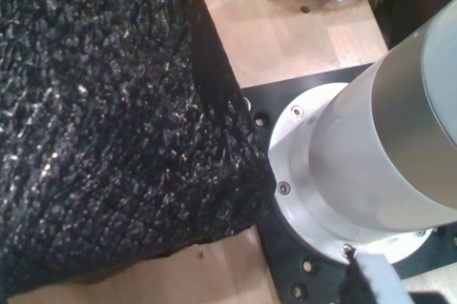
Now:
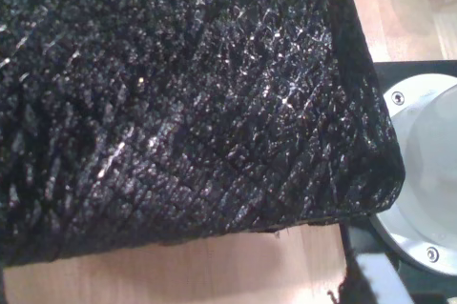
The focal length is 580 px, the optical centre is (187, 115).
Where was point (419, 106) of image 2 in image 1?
[316, 114]
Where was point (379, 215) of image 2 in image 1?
[290, 222]
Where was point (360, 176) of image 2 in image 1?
[230, 195]
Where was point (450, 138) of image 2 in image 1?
[331, 143]
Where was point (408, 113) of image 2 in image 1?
[307, 123]
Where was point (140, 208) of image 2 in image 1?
[25, 255]
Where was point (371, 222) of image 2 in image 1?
[285, 229]
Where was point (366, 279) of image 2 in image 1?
on the gripper
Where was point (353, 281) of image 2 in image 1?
on the gripper
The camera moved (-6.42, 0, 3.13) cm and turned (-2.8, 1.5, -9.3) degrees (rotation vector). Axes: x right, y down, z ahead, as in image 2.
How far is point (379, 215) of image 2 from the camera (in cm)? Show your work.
Same point in image 1: (290, 222)
Lens distortion: small
Without the rotation = (290, 222) rotated by (2.8, -1.5, 9.3) degrees = (258, 206)
Disparity in x = 258 - 379 = -121 px
Pixels from centre = 258 - 187 = 71 px
Depth = (focal length * move right - pixels from centre * move ahead) / disparity = (580 * (-6.42) - 71 * 3.13) / (-121) = (-3723.6 - 222.23) / (-121) = -3945.83 / (-121) = 32.6 cm
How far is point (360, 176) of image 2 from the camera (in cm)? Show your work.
Same point in image 1: (230, 195)
Lens distortion: small
Without the rotation = (230, 195) rotated by (2.8, -1.5, 9.3) degrees = (204, 171)
Disparity in x = 204 - 360 = -156 px
Pixels from centre = 204 - 187 = 17 px
Depth = (focal length * move right - pixels from centre * move ahead) / disparity = (580 * (-6.42) - 17 * 3.13) / (-156) = (-3723.6 - 53.21) / (-156) = -3776.81 / (-156) = 24.2 cm
